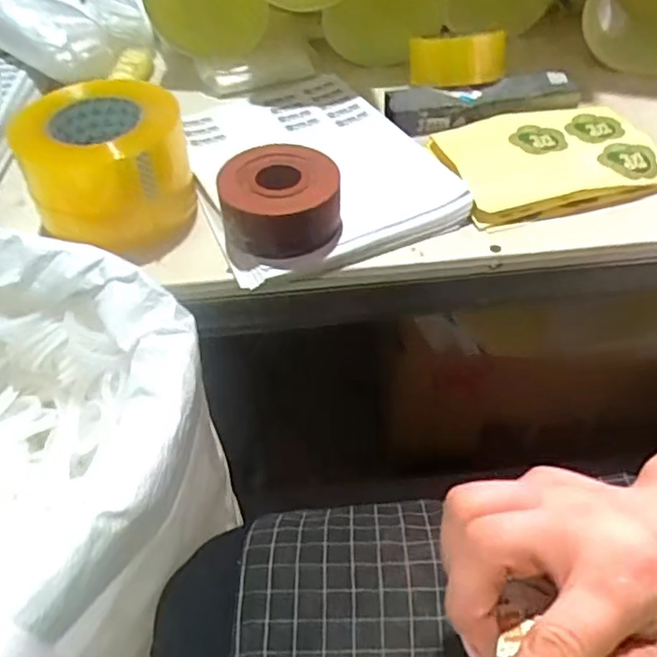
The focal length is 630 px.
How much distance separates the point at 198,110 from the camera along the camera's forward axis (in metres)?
0.668

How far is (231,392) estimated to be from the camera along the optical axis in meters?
1.117

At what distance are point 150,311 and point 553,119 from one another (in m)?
0.464

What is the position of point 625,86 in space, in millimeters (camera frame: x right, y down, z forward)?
(330, -268, 702)

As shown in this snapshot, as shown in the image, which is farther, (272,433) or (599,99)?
(272,433)

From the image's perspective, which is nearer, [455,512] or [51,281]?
[455,512]

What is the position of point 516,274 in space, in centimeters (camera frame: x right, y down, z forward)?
(16.1, -4.6, 54.5)

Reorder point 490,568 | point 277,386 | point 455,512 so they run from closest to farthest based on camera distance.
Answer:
point 490,568 < point 455,512 < point 277,386

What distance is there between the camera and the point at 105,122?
1.866 ft

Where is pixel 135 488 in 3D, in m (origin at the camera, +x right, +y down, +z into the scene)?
(-0.098, 0.082, 0.325)

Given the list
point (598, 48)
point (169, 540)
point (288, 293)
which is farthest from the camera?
point (598, 48)

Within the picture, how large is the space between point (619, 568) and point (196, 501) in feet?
0.869

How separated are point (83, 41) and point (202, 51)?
204 millimetres

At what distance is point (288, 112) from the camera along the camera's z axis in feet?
2.181

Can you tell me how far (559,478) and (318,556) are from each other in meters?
0.146

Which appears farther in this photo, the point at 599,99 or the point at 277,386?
the point at 277,386

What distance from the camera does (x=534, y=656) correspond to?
22.2 centimetres

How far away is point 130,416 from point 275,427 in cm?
80.6

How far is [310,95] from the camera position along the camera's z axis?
695 millimetres

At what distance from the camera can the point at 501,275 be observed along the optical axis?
54.3 cm

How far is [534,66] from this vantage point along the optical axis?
840 mm

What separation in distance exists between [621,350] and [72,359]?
755 mm

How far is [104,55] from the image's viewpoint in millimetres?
732
